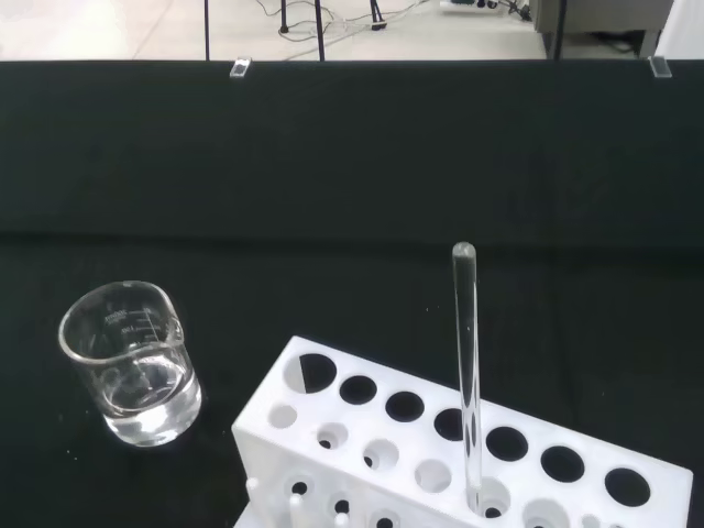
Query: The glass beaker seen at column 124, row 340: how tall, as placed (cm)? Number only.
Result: 9.6
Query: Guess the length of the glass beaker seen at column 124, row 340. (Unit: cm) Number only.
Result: 11.3
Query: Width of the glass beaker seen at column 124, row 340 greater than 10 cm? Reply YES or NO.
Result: NO.
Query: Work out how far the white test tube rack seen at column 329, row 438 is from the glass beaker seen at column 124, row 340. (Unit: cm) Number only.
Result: 18.0
